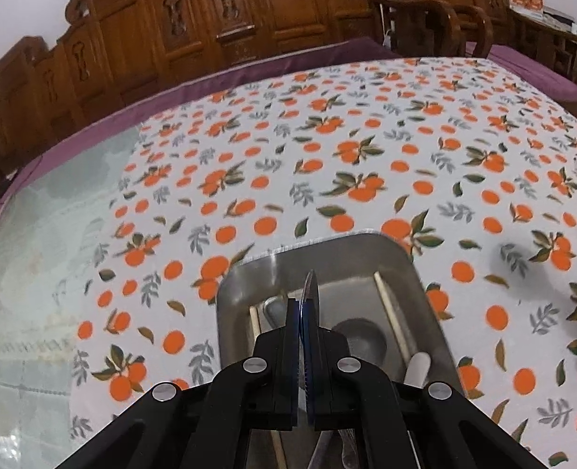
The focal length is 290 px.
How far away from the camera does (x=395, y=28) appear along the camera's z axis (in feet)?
2.622

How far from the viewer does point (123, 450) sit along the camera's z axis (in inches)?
1.83

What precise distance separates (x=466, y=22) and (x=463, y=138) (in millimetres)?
759

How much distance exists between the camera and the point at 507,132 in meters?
0.312

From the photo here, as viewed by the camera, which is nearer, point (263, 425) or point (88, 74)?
point (263, 425)

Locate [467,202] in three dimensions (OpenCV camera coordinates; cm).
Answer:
(17.9, -3.2, 25.0)

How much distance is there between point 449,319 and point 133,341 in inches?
10.38

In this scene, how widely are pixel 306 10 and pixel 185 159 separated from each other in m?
0.973

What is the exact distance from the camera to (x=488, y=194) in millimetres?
250

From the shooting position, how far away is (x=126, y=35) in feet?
2.851

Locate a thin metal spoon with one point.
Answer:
(309, 292)

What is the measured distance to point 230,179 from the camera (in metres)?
0.335

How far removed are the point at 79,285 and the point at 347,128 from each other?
0.395 meters

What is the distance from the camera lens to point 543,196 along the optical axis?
23.2 cm

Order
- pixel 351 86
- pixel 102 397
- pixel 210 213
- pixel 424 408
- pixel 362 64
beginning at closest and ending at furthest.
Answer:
pixel 424 408
pixel 102 397
pixel 210 213
pixel 351 86
pixel 362 64

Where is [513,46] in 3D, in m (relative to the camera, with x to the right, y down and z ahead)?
(1.139, -0.978, 0.909)

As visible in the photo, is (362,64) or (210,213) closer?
(210,213)

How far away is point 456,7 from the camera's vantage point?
0.561 meters

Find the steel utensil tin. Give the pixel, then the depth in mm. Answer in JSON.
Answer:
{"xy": [325, 252], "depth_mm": 193}
